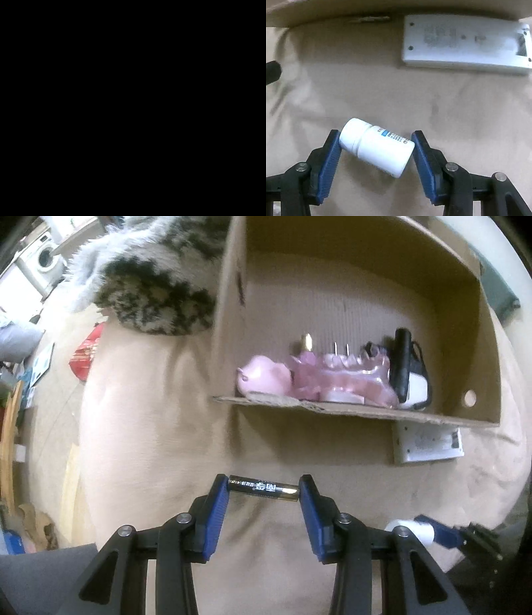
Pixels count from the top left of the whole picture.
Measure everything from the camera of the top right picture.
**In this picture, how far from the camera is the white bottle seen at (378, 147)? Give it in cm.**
10.0 centimetres

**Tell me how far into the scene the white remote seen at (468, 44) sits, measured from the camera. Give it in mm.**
130 millimetres

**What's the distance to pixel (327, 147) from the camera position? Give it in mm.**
91 millimetres

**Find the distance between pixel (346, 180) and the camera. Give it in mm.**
164 millimetres

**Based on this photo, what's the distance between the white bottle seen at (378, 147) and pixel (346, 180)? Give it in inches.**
3.7 inches

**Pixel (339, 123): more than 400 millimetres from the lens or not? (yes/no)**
No

